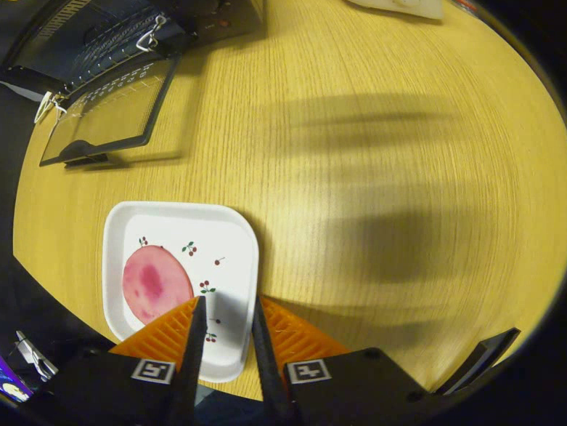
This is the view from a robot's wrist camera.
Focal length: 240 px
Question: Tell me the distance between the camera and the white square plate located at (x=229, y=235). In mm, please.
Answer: 160 mm

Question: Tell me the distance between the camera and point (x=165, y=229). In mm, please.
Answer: 171 mm

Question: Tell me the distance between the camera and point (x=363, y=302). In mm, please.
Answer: 139 mm

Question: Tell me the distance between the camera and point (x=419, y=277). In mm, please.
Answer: 131 mm

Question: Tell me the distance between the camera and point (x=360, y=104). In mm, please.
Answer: 146 mm

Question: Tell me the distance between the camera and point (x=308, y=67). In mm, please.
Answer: 155 mm

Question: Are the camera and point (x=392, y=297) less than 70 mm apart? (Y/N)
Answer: N

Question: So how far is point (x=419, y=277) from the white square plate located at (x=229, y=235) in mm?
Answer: 133 mm

